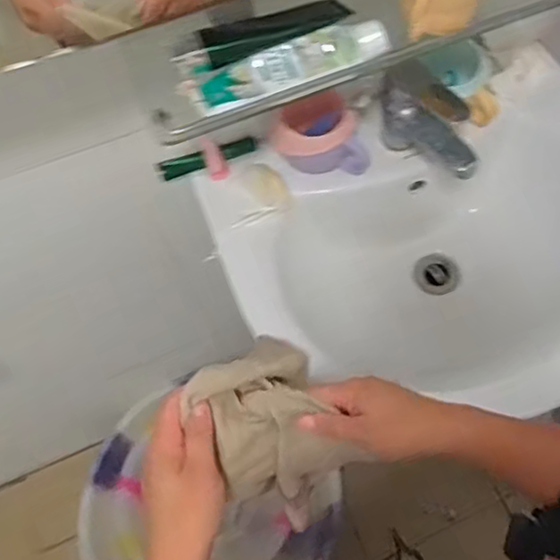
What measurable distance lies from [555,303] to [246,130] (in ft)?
1.406

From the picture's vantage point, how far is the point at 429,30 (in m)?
0.562

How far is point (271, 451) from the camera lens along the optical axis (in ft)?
1.612

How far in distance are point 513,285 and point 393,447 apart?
0.403 meters

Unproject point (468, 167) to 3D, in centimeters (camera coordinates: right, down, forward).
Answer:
(20.3, -12.1, 66.8)

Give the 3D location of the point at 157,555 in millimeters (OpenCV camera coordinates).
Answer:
(-72, 166, 428)

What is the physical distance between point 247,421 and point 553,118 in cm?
53.2

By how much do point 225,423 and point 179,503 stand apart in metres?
0.062

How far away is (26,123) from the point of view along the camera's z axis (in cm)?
116.5

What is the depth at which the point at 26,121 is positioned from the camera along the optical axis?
1163 millimetres

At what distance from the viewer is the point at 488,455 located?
447 millimetres

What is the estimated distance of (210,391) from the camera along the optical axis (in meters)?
0.475

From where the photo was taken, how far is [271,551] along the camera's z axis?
1267 mm

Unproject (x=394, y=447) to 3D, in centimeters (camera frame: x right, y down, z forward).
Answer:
(8.3, 11.7, 46.7)

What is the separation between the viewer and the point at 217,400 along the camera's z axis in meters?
0.485

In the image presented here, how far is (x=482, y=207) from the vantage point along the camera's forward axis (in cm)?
80.3
